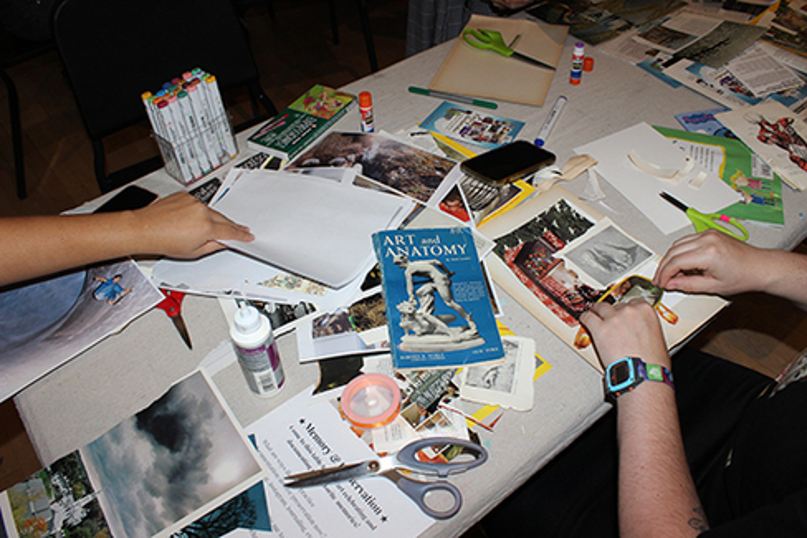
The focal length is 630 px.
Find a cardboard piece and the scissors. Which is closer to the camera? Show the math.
Cardboard piece: at (500, 67), depth ≈ 103.9 cm
Scissors: at (402, 472), depth ≈ 60.0 cm
Compare the depths: 60.0 < 103.9
Closer: scissors
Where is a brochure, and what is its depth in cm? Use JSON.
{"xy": [472, 126], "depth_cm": 93.4}
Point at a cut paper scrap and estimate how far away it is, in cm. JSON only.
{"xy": [650, 182], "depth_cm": 85.9}
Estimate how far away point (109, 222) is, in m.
0.70
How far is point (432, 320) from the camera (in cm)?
68.7
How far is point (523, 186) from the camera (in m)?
0.85
